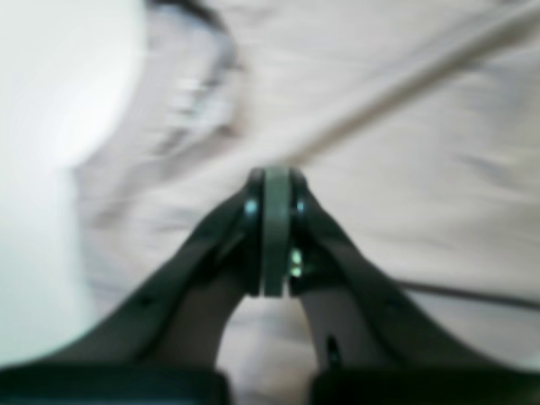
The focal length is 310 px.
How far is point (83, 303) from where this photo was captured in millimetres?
175

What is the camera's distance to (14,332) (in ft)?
0.55

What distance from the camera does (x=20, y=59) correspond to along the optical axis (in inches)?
7.44

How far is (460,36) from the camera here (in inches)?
8.46

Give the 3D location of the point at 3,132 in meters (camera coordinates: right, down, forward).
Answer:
(-0.160, -0.042, 0.182)

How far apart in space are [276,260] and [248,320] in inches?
4.21

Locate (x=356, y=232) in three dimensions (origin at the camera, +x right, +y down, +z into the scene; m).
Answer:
(0.057, 0.020, 0.199)

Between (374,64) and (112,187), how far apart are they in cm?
19.1

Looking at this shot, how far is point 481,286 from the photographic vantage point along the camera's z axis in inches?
7.93

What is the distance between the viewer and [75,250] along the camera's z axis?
0.584 ft

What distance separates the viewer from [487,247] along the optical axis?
8.14 inches

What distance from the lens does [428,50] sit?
216mm

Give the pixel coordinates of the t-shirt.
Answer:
(410,169)

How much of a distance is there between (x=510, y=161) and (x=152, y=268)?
10.05 inches

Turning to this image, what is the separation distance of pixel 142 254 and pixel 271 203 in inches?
4.76
